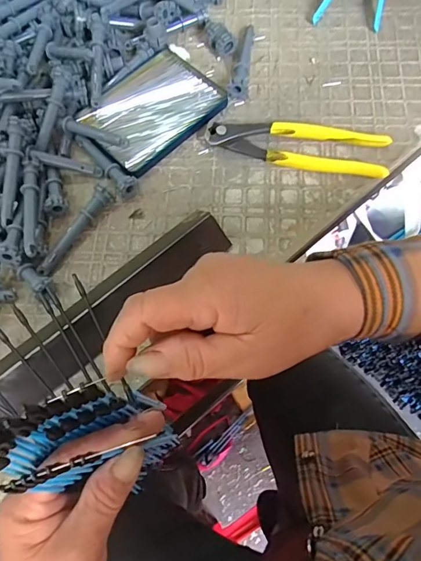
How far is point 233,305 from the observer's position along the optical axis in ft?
0.63

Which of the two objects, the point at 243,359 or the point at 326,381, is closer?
the point at 243,359

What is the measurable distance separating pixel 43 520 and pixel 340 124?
393 millimetres

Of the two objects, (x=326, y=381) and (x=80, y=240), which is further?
(x=326, y=381)

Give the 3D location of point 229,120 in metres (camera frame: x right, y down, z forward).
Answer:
(0.019, -0.157, 0.418)

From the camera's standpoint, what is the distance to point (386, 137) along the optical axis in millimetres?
388

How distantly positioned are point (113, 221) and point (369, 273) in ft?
0.79

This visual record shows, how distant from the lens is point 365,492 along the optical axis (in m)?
0.38

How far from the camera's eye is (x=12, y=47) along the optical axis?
414 millimetres

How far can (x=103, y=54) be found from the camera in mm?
428

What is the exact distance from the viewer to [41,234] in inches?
14.78

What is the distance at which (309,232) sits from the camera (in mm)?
371

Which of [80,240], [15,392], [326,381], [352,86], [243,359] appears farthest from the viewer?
[326,381]

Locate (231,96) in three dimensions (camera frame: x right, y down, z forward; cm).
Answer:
(2.1, -18.5, 42.6)

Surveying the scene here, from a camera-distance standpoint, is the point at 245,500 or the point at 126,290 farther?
the point at 245,500

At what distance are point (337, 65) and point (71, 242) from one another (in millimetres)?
321

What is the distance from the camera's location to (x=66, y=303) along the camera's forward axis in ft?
1.18

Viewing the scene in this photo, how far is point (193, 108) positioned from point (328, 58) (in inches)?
6.00

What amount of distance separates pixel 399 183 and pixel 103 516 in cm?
67.7

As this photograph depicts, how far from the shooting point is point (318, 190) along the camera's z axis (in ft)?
1.26

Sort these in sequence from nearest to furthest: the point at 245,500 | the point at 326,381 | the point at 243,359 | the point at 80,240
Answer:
the point at 243,359 < the point at 80,240 < the point at 326,381 < the point at 245,500

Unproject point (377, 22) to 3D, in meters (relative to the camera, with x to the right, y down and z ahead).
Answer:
(0.175, -0.269, 0.444)

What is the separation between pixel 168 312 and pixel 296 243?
20.2 centimetres
